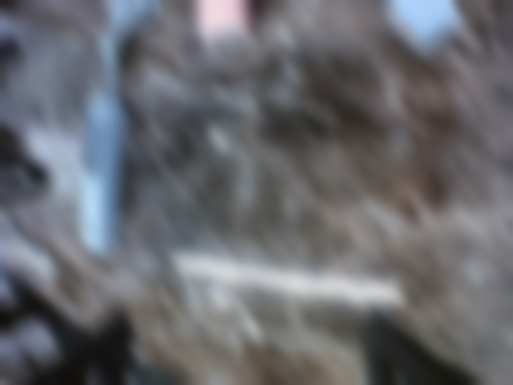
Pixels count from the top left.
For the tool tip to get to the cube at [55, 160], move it 172 millimetres left, 26 millimetres up and 131 millimetres forward.
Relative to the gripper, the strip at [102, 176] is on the left.
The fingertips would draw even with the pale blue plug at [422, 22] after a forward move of 113 millimetres.
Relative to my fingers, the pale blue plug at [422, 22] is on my right.
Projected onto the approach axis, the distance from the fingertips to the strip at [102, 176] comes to 181 millimetres.
